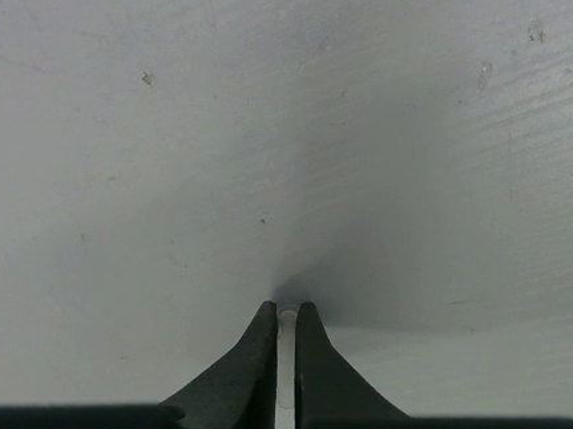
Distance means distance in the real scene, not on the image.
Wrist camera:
The distance from point (13, 80) to point (265, 227) is 72 millimetres.
The estimated distance from point (245, 207) to point (80, 327) is 79 millimetres.
Comparing how far point (13, 80) and point (525, 83) are from the camera, the nearer is point (525, 83).
The difference in camera distance, point (80, 327) minus point (265, 227), is 36 millimetres.
